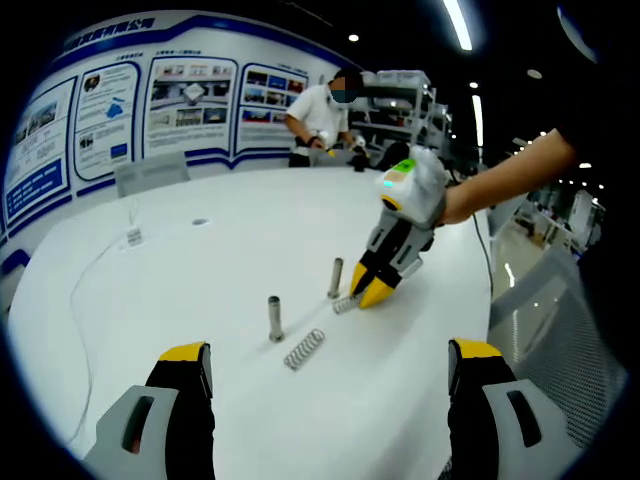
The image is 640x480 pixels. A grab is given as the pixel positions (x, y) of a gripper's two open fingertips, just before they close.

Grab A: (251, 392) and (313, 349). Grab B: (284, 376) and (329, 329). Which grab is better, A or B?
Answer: B

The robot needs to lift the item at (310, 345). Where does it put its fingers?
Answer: [[277, 372], [329, 328]]

